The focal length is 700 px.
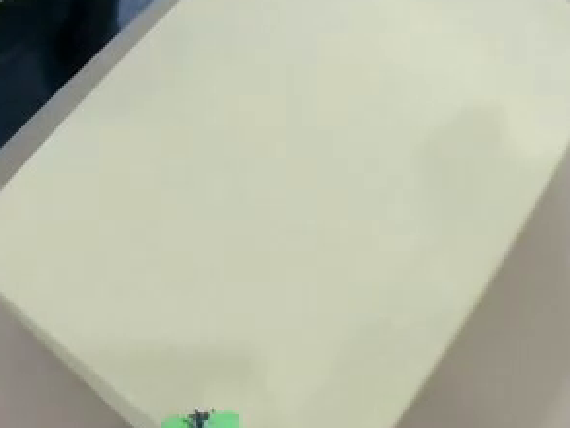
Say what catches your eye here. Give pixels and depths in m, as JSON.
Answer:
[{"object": "closed box", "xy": [310, 181], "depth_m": 0.342}]

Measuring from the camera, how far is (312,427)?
0.998 ft

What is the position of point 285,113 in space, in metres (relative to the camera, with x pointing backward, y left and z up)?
(-0.352, -0.001, 0.051)

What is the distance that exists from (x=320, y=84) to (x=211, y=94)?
0.06 m

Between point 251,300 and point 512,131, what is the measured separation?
0.547ft

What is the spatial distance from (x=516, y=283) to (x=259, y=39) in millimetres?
240

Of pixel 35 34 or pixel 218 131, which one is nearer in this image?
pixel 218 131

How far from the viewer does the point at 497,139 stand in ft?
1.18

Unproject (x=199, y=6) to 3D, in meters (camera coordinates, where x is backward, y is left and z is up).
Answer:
(-0.361, 0.044, 0.110)

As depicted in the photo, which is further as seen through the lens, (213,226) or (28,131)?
(28,131)

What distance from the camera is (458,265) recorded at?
33.5 cm

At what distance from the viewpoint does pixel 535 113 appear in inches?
14.52

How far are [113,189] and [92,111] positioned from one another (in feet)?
0.14

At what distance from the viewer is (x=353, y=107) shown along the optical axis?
0.36 meters

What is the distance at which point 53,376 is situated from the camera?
15.78 inches

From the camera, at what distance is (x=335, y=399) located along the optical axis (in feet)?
1.02

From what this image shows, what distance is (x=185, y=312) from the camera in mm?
316
